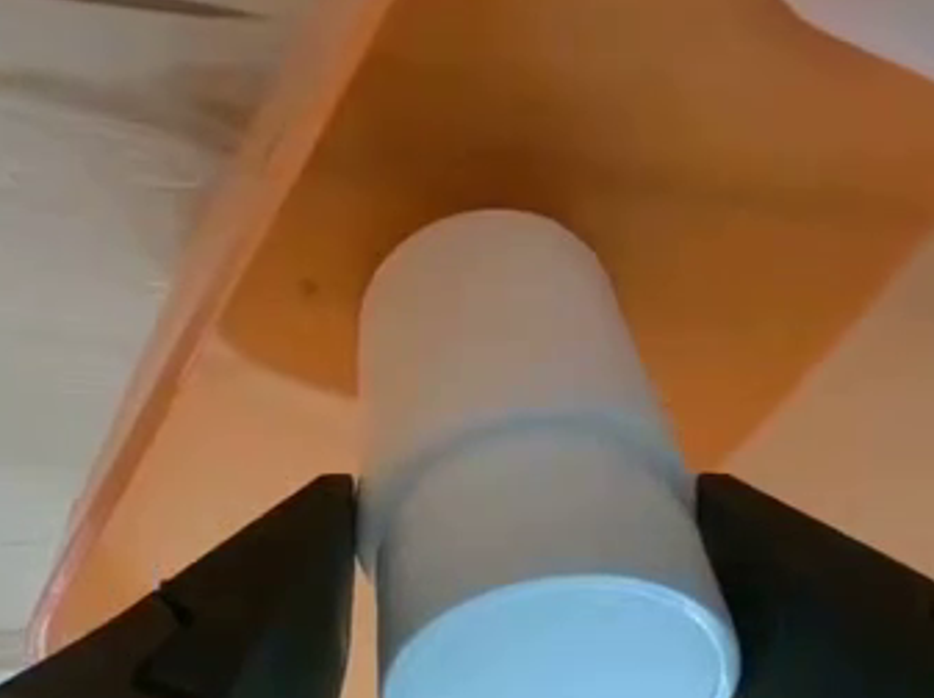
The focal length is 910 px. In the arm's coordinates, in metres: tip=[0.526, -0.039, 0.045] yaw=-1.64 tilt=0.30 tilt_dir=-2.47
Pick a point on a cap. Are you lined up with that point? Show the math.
Cap: at (411, 580)
Going straight down, the gripper lands at: (541, 521)
Gap right in the image ≈ -0.019 m
Gap up in the image ≈ 0.011 m, ignoring height (the point only appears below the landing spot because of the viewpoint)
Image right, in the arm's axes = (cos(yaw), sin(yaw)) = (cos(-1.64), sin(-1.64)) = (-0.069, -0.998)
Image up, in the arm's axes = (-sin(yaw), cos(yaw)) = (0.998, -0.069)
Move = gap right × image right + gap up × image up = -0.019 × (-0.069, -0.998) + 0.011 × (0.998, -0.069) = (0.012, 0.018) m
New position = tip + move = (0.526, -0.039) + (0.012, 0.018) = (0.538, -0.021) m
Distance to move = √(0.012² + 0.018²) = 0.022 m
Lined up (within 0.02 m)? 0.022 ≥ 0.02, so no
